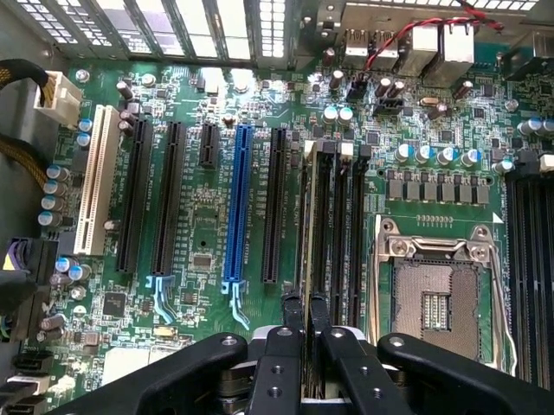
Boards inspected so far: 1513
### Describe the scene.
A black gripper reaches over a green circuit board filled with slots, capacitors and chips. One long slot is blue and another is cream, while most of the others are black. A square socket in a metal frame sits to the right, and red and black wires run along the top.

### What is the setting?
Inside an open computer case.

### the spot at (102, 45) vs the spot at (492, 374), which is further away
spot at (102, 45)

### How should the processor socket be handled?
Gently, without touching its contacts.

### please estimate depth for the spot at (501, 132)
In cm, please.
21.2

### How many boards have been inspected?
1513 boards.

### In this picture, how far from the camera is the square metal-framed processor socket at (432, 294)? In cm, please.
19.4

